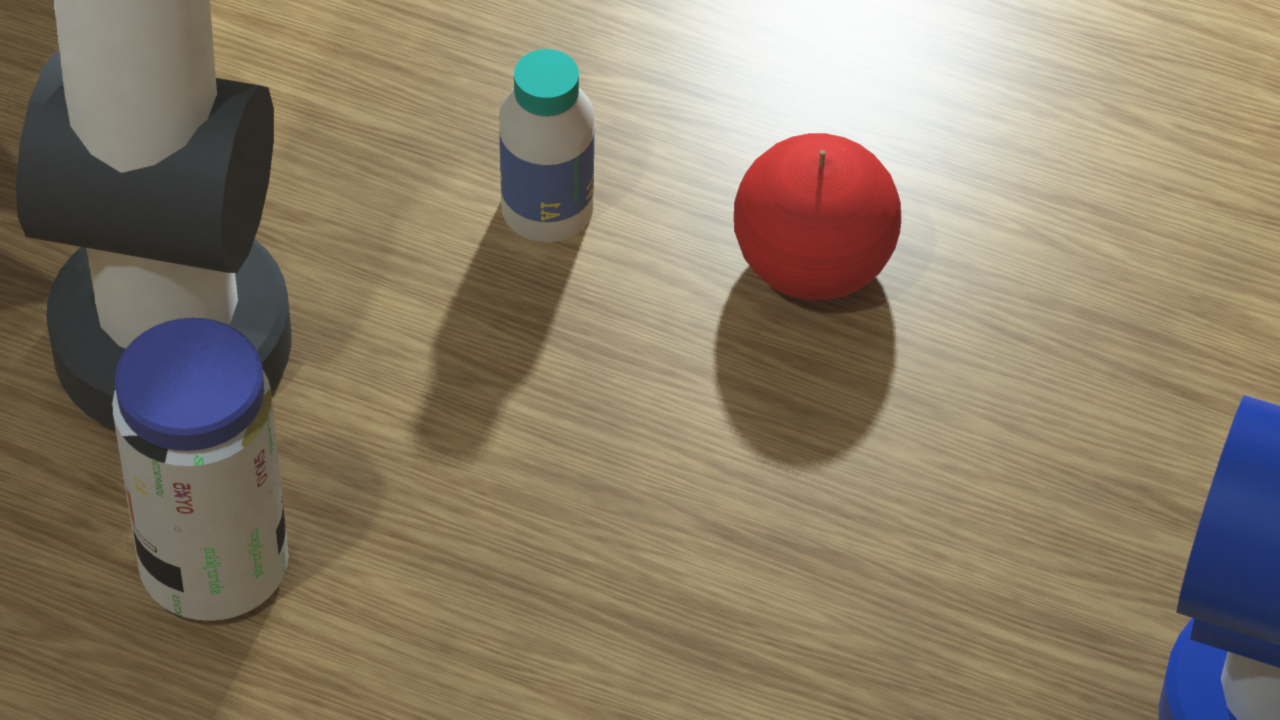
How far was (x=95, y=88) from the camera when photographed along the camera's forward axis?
1571 millimetres

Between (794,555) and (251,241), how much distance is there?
0.281 m

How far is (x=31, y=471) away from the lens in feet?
5.601

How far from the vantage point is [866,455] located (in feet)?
5.641

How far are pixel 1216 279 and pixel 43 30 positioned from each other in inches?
23.30

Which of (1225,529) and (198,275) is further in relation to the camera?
(198,275)

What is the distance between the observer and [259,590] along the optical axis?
1.650 m

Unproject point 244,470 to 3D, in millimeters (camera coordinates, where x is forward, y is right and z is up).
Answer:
(1577, -166, -46)

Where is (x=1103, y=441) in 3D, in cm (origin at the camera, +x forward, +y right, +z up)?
(172.6, 21.3, -3.8)

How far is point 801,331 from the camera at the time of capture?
1762mm

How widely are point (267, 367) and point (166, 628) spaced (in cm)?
13.5

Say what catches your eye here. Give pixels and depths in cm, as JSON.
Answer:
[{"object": "jar", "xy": [201, 468], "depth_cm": 156.2}]

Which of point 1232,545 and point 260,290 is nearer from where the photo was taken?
point 1232,545

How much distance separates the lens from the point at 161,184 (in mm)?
1602

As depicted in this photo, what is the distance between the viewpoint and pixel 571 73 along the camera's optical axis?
172.9 centimetres

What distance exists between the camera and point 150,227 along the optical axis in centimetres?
161.3

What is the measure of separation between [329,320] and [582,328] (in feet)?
0.390

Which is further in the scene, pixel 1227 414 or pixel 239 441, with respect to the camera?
pixel 1227 414
